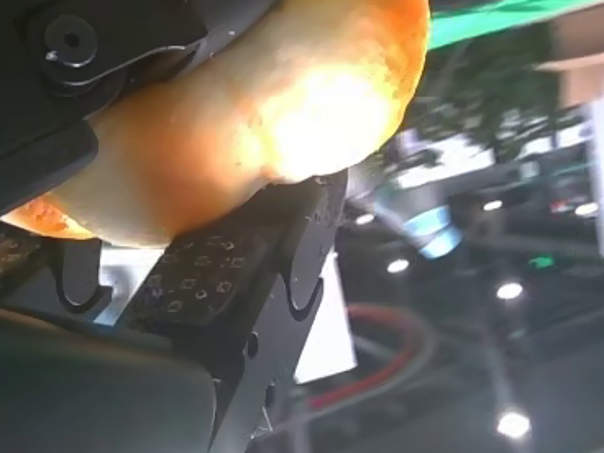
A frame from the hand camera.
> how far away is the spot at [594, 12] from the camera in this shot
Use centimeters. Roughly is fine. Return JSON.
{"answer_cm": 219}
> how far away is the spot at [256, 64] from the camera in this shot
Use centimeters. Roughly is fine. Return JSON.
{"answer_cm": 10}
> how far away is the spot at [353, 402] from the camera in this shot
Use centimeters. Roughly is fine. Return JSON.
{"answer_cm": 467}
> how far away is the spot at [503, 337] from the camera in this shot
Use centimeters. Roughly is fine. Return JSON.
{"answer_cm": 500}
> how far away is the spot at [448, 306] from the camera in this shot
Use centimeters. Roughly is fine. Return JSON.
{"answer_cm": 541}
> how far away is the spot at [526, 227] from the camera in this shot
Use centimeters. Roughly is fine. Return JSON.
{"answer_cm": 562}
